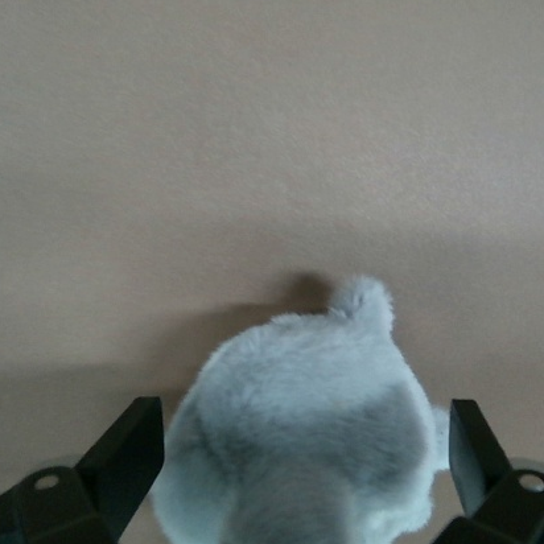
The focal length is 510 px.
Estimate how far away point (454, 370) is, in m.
0.228
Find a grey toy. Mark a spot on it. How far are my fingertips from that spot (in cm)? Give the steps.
Where the fingertips would meet: pixel (306, 430), depth ~ 16.4 cm
Grey toy: pixel (301, 376), depth ~ 14.9 cm
Ahead = object depth - fingertip depth = 14.9 - 16.4 = -1.5 cm
Right of the fingertips ~ 0.0 cm
Down from the fingertips ~ -2.1 cm
Total distance = sqrt(ahead**2 + right**2 + down**2) = sqrt((-1.5)**2 + 0.0**2 + (-2.1)**2) = 2.6 cm
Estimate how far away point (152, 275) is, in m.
0.177
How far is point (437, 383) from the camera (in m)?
0.225
